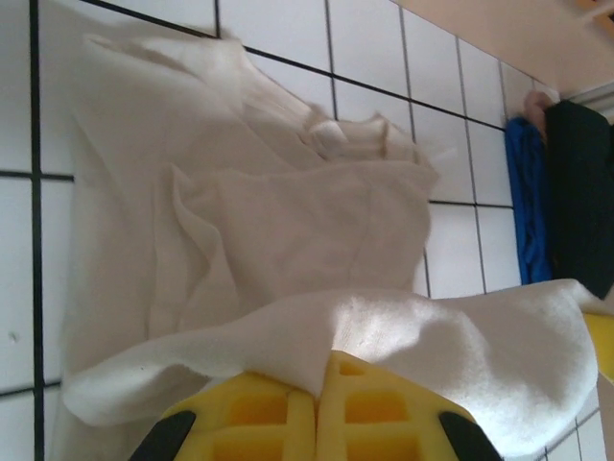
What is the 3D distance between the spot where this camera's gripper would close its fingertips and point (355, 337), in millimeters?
27

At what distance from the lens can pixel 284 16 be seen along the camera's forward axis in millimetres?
285

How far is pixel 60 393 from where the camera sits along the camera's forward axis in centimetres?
17.9

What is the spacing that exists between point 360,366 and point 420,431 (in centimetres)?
2.3

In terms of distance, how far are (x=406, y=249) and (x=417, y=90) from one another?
162mm

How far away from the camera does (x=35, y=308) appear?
0.177 meters

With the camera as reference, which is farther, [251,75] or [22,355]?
[251,75]

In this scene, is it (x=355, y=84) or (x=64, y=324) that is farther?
(x=355, y=84)

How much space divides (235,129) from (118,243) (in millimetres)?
104

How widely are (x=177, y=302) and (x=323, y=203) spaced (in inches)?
5.09

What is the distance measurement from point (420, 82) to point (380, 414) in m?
0.376

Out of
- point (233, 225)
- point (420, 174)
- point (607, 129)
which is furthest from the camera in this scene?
point (607, 129)

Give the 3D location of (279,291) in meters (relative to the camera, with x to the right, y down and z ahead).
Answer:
(-0.017, 0.039, 0.255)

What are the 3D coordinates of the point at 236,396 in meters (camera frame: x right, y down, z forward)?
(-0.013, 0.030, 0.070)

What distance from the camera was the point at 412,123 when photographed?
1.201ft

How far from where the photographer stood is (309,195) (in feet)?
0.922

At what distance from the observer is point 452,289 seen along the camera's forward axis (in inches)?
14.80

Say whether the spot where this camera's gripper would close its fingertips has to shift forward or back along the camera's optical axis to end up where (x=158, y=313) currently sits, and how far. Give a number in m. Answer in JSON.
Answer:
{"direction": "forward", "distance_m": 0.115}

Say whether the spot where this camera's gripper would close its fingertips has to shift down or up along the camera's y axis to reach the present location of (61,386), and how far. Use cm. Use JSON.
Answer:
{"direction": "down", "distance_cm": 3.9}

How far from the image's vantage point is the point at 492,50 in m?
0.466

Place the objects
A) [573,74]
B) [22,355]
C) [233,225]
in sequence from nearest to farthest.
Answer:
[22,355], [233,225], [573,74]

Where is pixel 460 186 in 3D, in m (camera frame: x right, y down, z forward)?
(0.167, -0.049, 0.405)

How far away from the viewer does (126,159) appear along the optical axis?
20.8 cm

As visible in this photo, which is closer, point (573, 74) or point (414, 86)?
point (414, 86)

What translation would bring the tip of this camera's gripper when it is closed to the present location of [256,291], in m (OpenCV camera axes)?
(-0.033, 0.004, 0.151)

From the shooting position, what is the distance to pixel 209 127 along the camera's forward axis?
23.9 centimetres

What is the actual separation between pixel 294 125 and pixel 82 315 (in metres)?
0.183
